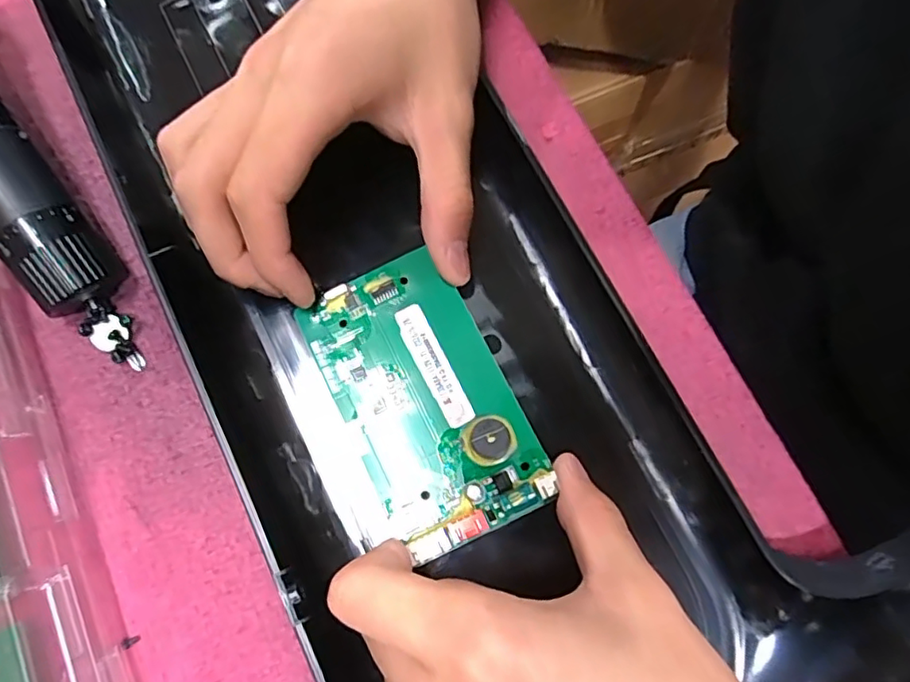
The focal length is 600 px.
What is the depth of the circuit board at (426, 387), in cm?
21.6
